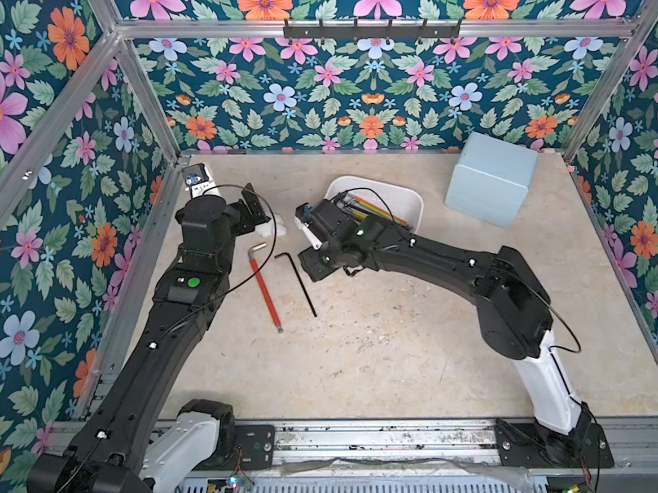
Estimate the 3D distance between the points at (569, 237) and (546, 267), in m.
0.120
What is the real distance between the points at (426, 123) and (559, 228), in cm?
45.2
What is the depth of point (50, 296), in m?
0.796
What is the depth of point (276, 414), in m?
0.796
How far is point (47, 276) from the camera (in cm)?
78.2
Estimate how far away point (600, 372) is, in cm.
84.0
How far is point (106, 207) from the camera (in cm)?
95.4
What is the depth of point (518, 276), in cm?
54.3
